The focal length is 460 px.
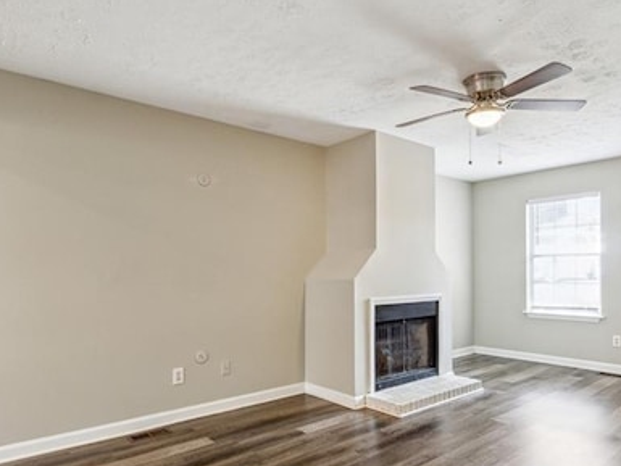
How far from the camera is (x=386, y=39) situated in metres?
2.68

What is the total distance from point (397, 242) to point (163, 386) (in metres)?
2.49

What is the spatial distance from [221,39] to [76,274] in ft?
6.42

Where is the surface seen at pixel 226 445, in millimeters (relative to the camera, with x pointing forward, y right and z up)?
(3225, -584, -1520)

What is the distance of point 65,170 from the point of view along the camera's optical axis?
3.44 meters

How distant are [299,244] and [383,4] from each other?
271 cm

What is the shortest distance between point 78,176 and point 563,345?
5.56 m

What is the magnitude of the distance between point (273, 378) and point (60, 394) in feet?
5.90

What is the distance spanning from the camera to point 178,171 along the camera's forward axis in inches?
156

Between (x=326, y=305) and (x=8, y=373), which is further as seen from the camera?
(x=326, y=305)

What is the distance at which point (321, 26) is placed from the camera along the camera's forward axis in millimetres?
2581

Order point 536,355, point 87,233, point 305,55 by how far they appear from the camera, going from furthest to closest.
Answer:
point 536,355
point 87,233
point 305,55

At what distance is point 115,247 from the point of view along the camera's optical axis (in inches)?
142

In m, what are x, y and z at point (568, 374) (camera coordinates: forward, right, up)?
(4.95, 2.96, -1.62)

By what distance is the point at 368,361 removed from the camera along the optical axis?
418 centimetres

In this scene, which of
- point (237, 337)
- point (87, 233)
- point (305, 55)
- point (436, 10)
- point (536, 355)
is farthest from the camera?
point (536, 355)

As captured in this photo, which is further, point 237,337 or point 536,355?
point 536,355

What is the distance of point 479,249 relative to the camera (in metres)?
6.49

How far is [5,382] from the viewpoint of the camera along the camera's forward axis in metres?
3.11

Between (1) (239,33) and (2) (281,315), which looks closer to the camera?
(1) (239,33)

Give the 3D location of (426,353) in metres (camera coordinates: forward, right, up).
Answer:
(4.77, 1.26, -1.30)

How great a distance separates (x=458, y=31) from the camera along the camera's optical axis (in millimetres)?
2565

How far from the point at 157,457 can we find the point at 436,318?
3020mm
